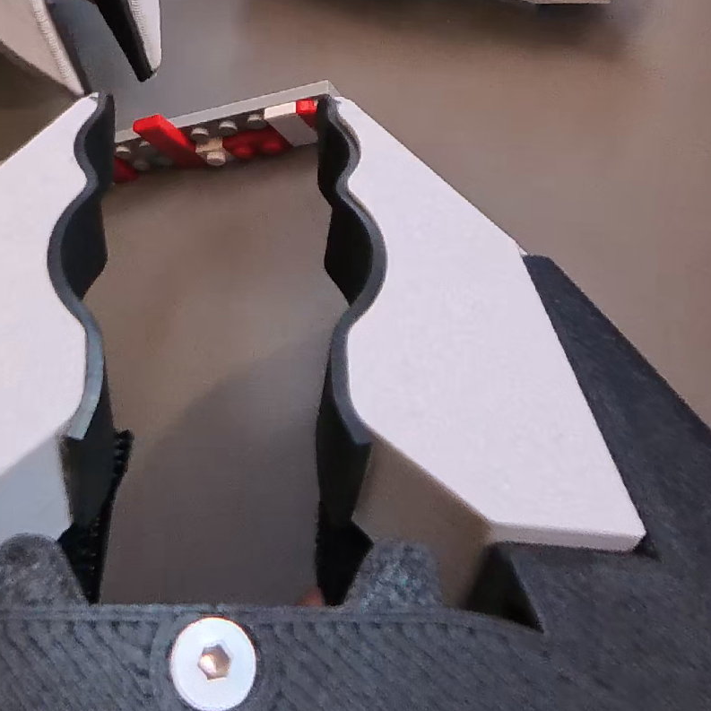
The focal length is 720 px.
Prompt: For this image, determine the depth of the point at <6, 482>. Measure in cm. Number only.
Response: 6.6

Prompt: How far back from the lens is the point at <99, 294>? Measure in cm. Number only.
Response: 18.7

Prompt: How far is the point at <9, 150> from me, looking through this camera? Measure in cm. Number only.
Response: 21.2

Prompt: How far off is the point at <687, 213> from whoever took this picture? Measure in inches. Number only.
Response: 5.5

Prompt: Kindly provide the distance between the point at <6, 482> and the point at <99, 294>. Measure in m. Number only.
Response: 0.129

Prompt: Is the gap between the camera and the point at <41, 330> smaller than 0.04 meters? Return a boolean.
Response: false

